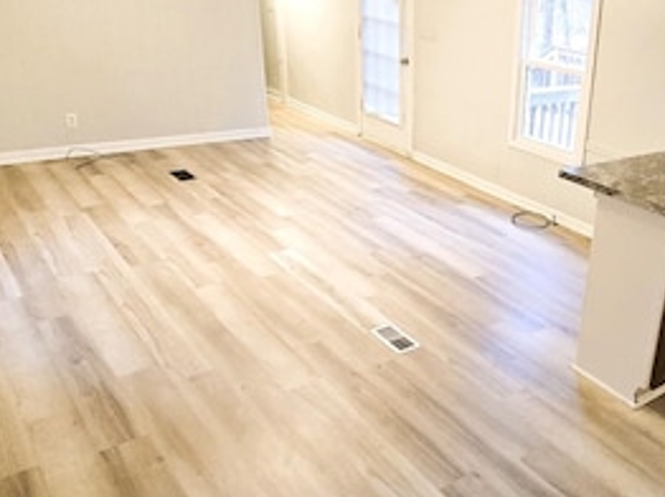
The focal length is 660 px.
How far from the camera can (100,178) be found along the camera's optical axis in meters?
6.02

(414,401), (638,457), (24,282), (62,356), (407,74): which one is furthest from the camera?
(407,74)

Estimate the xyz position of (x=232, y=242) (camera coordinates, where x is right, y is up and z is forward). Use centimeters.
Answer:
(-58, 4, 472)

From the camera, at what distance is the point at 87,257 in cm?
462

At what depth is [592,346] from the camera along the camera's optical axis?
2.97 m

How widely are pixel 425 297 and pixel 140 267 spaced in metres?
1.72

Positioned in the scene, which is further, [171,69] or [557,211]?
[171,69]

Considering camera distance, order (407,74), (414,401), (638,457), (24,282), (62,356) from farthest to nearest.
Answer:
1. (407,74)
2. (24,282)
3. (62,356)
4. (414,401)
5. (638,457)

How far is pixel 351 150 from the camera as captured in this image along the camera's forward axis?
662 cm

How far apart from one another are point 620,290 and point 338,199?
2.96 m

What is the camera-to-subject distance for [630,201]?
8.25 feet

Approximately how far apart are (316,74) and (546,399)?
18.6 feet

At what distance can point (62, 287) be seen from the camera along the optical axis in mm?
4252

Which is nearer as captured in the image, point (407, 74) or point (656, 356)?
point (656, 356)

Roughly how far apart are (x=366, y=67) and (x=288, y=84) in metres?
1.87

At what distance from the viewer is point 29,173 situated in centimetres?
616

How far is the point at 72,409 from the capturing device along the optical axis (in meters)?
3.18

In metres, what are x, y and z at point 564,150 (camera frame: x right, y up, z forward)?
(1.72, 0.73, 4.64)

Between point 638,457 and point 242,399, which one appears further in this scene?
point 242,399

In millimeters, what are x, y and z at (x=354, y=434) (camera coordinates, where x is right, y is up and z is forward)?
(121, -776, 2820)

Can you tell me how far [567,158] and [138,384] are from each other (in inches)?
122

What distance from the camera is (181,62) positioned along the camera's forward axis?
261 inches

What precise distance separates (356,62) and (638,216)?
15.5ft
